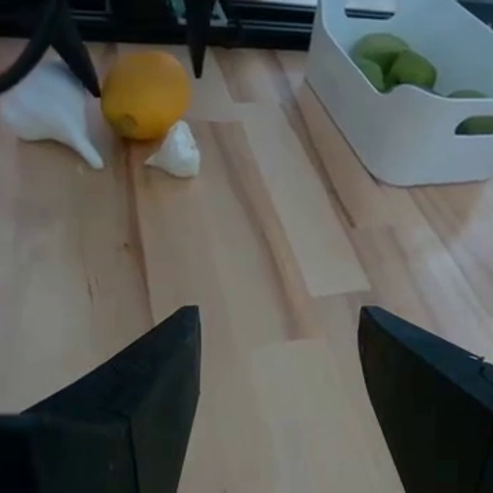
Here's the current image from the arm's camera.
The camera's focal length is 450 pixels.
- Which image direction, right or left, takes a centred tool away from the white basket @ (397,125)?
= left
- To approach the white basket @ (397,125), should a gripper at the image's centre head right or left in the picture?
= right
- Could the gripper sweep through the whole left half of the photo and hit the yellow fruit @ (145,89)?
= yes
